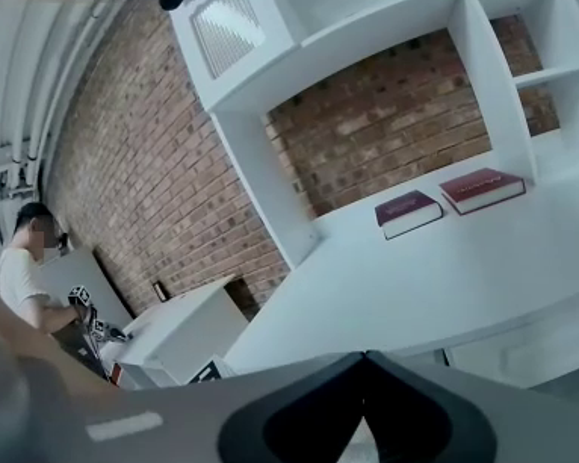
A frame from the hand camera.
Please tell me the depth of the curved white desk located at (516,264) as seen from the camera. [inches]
The camera is 7.8 in from the curved white desk located at (516,264).
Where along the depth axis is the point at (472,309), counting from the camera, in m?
It's about 0.192 m away.
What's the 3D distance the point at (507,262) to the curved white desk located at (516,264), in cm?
I'd say 1.4 cm.
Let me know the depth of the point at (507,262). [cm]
21.1 cm or so.
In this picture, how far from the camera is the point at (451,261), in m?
Depth: 0.296 m.
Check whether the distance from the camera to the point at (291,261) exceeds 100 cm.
Nope.
